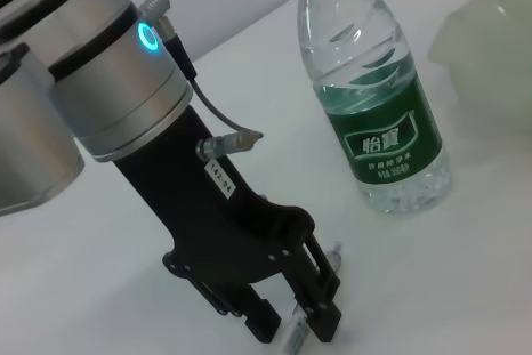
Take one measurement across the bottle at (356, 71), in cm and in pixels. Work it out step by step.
Real size ≈ 5.8 cm
Edge pixels: (314, 88), (410, 50)
Size in pixels = √((410 - 314)² + (88 - 50)²) = 103 px
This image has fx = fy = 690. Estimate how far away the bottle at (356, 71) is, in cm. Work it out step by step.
Distance from the camera = focal length · real size / size in pixels = 690 · 5.8 / 103 = 38.9 cm
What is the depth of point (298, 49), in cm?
74.2
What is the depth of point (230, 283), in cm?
35.0
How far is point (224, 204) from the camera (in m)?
0.317
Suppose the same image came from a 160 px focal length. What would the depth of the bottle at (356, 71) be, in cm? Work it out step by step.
Distance from the camera = focal length · real size / size in pixels = 160 · 5.8 / 103 = 9.0 cm
